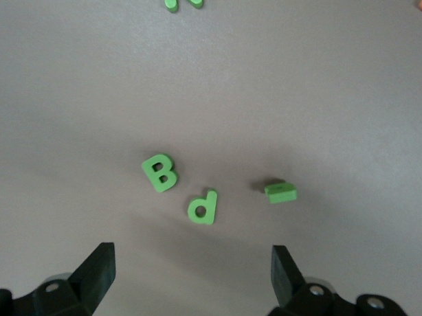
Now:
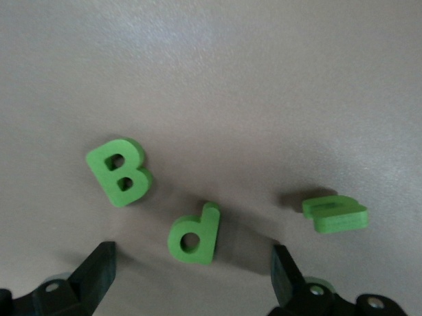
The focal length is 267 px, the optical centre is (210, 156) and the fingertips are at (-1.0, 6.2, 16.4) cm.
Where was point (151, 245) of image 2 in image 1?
[177, 213]
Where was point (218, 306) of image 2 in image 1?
[217, 249]
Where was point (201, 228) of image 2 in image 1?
[206, 203]
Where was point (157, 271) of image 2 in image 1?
[182, 229]
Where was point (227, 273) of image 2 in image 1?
[222, 229]
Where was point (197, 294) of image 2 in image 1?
[205, 242]
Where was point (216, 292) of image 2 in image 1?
[216, 241]
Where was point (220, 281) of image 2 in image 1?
[218, 234]
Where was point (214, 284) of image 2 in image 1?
[215, 236]
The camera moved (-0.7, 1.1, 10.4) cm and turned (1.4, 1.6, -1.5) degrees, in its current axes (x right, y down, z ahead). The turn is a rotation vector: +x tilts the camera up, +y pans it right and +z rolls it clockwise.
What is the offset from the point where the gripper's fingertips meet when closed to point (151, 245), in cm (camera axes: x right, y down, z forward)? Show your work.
Match in image 1: (177, 213)
Lens distortion: small
Corrected for the turn = (177, 213) rotated by (-1.4, -1.6, 1.5) degrees = (168, 219)
Disparity in y = 219 − 245 = -26 px
Pixels from centre = 219 − 156 = 63 px
Depth = (focal length × move down − pixels from centre × move ahead) ÷ disparity = (267 × 1.1 − 63 × 10.4) ÷ (-26) = (293.7 − 655.2) ÷ (-26) = -361.5 ÷ (-26) = 13.9 cm
Right of the camera = (x − centre x) × depth ÷ focal length = (151 − 210) × 13.9 ÷ 267 = -3.1 cm
Down from the camera = (y − centre y) × depth ÷ focal length = (245 − 156) × 13.9 ÷ 267 = 4.6 cm
Offset = (right, down, depth) − fingertips = (-3.1, 4.6, 13.9) − (-1.0, 6.2, 16.4) = (-2.1, -1.6, -2.5) cm
Between the fingers? no
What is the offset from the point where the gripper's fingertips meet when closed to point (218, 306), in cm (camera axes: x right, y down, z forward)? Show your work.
Match in image 1: (217, 249)
Lens distortion: small
Corrected for the turn = (217, 249) rotated by (-1.4, -1.6, 1.5) degrees = (207, 256)
Disparity in y = 256 − 306 = -50 px
Pixels from centre = 256 − 156 = 100 px
Depth = (focal length × move down − pixels from centre × move ahead) ÷ disparity = (267 × 1.1 − 100 × 10.4) ÷ (-50) = (293.7 − 1040) ÷ (-50) = -746.3 ÷ (-50) = 14.9 cm
Right of the camera = (x − centre x) × depth ÷ focal length = (218 − 210) × 14.9 ÷ 267 = 0.4 cm
Down from the camera = (y − centre y) × depth ÷ focal length = (306 − 156) × 14.9 ÷ 267 = 8.4 cm
Offset = (right, down, depth) − fingertips = (0.4, 8.4, 14.9) − (-1.0, 6.2, 16.4) = (1.4, 2.2, -1.5) cm
Between the fingers? no
